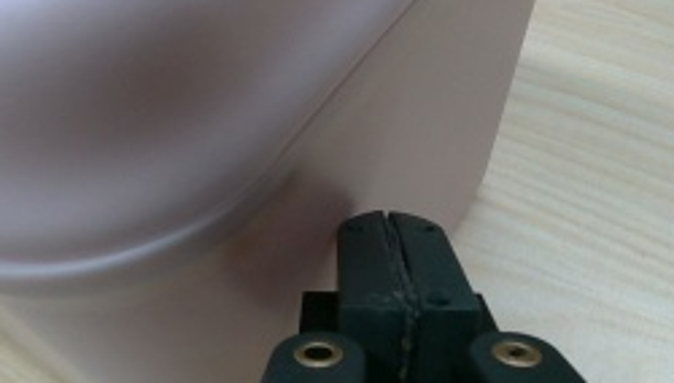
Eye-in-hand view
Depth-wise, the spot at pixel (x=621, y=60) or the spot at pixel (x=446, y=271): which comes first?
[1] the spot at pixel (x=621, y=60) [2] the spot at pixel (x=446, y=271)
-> [2]
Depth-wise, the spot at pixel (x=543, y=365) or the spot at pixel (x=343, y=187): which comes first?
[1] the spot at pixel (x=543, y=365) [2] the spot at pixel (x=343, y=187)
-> [1]
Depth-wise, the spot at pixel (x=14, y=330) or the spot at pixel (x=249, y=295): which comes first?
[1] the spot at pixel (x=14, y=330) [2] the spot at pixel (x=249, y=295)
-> [2]
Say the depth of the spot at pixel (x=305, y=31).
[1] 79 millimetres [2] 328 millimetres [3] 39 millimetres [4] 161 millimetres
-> [1]
